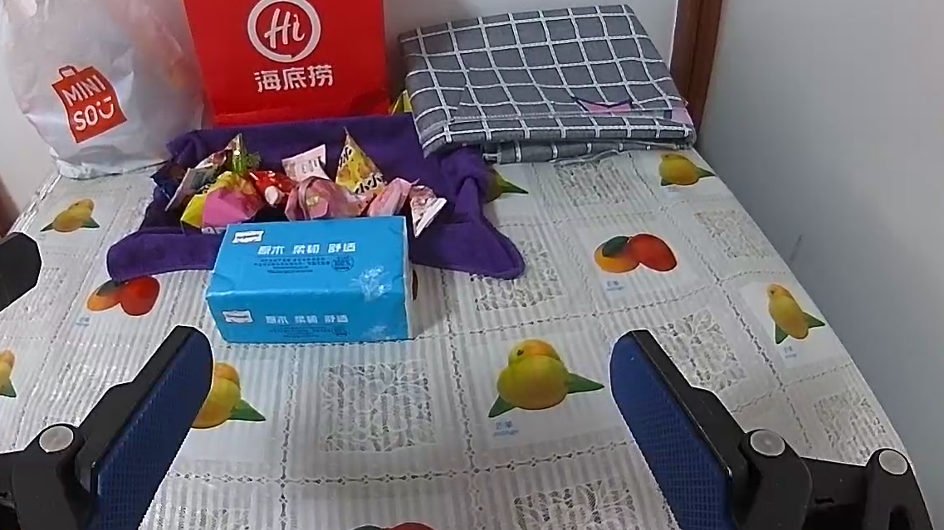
Q1. Could you figure out which of the purple cloth at [459, 238] and the blue tissue pack is farther away?
A1. Ranking the purple cloth at [459, 238] and the blue tissue pack by depth, the farther comes out as the purple cloth.

Q2. Ignore everything else; how wide is the blue tissue pack?
A2. The span of the blue tissue pack from edge to edge is 9.9 centimeters.

Q3. At what distance from the camera does the red paper bag at [284, 2] appear?
A3. The photo places the red paper bag at [284, 2] at a depth of 53.3 centimeters.

